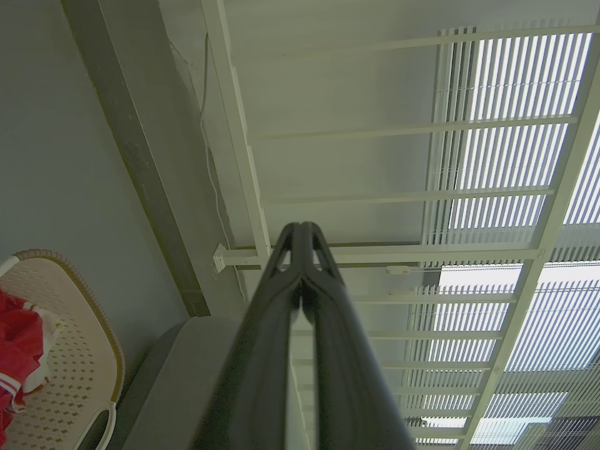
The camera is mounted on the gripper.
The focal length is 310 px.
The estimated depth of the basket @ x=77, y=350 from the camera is 45.0 centimeters.
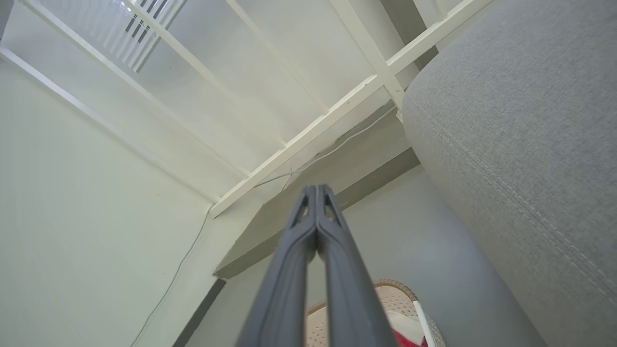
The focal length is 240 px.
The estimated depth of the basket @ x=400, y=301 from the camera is 40.4 centimeters.
